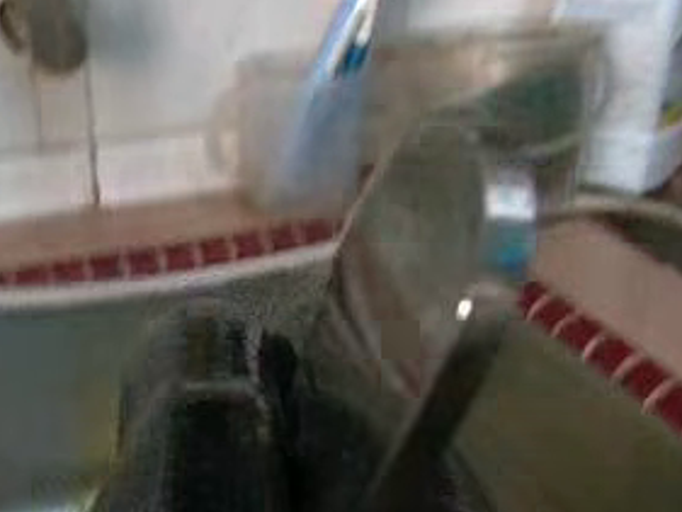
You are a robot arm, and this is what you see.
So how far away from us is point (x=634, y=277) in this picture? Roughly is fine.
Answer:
50cm
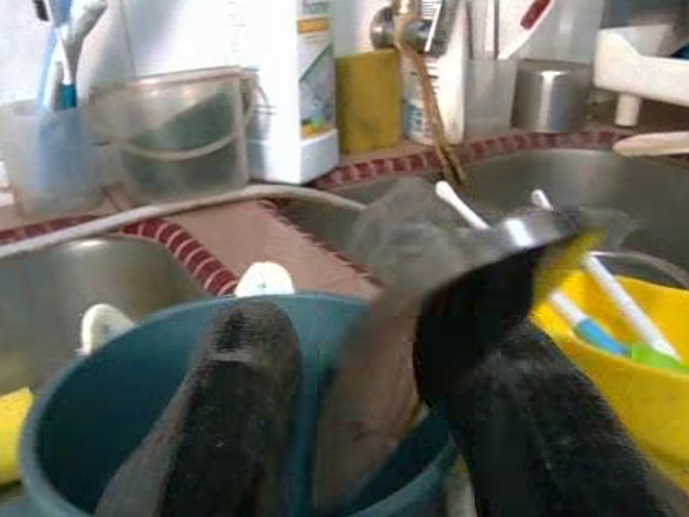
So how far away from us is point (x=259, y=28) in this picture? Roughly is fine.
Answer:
53cm
